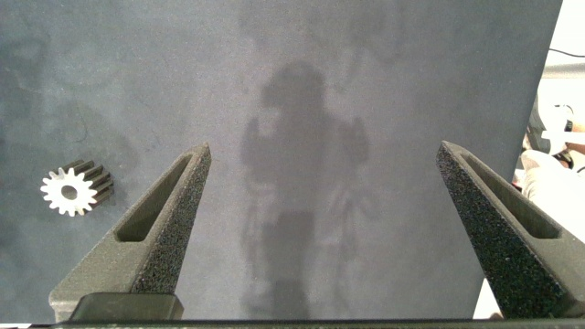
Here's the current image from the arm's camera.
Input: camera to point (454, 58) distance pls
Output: 29.5 centimeters.
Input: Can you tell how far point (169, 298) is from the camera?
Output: 6.3 centimeters.
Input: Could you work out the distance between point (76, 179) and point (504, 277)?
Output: 33.4 centimeters.
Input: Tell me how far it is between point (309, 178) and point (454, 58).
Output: 19.0 centimeters.
